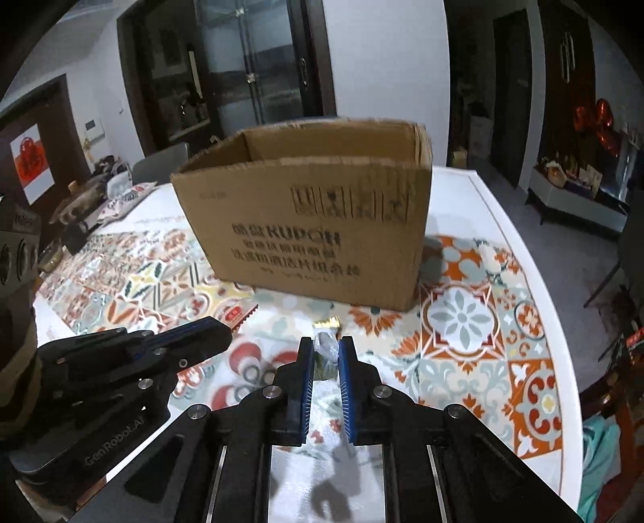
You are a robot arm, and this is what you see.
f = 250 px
I'd like the distance from the camera to the cushion at x=120, y=200. -> 55.6 centimeters.
Pixel x=227, y=370: more than 10 centimeters from the lens or not? -> Yes
Range to pixel x=414, y=423? -> I'd say 6.1 centimeters.
Along the viewing direction, how far away is pixel x=238, y=162? -> Roughly 28.8 centimeters from the viewpoint.
How much further from the lens than pixel x=503, y=368 is pixel x=490, y=294? -> Something like 6.1 centimeters.
Say the depth of pixel x=421, y=185. -> Estimated at 13.7 centimeters.
